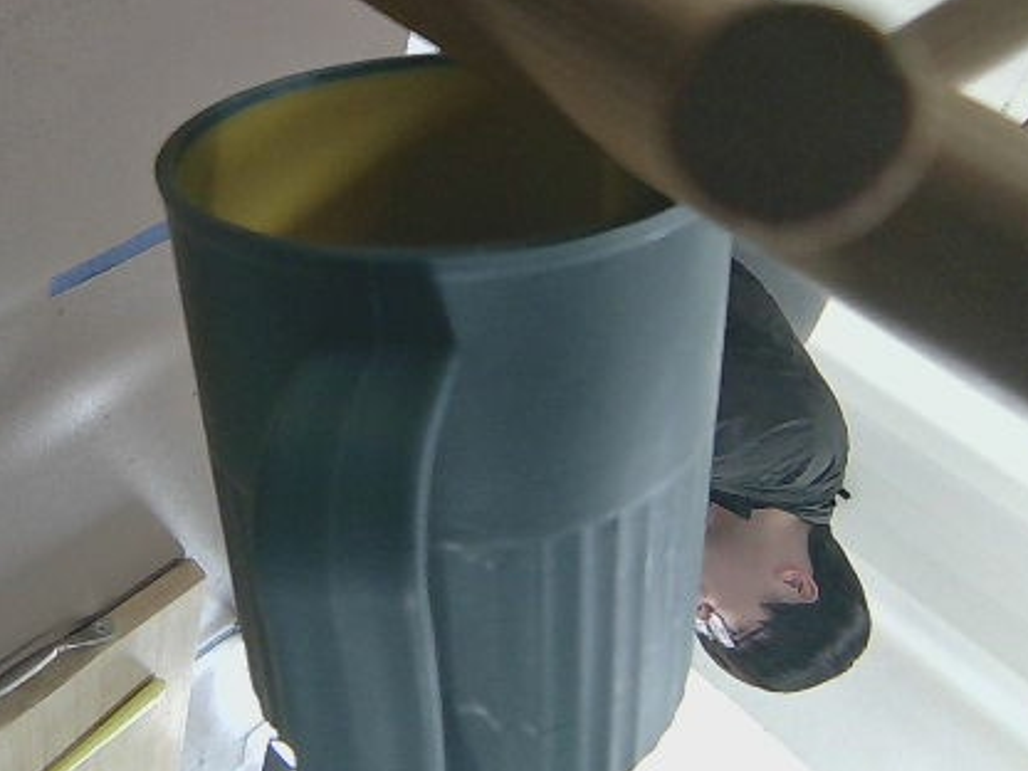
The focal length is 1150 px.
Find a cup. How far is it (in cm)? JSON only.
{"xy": [455, 327], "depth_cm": 13.1}
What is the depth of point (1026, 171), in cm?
11.3
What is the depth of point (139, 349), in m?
0.505
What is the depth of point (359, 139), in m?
0.171
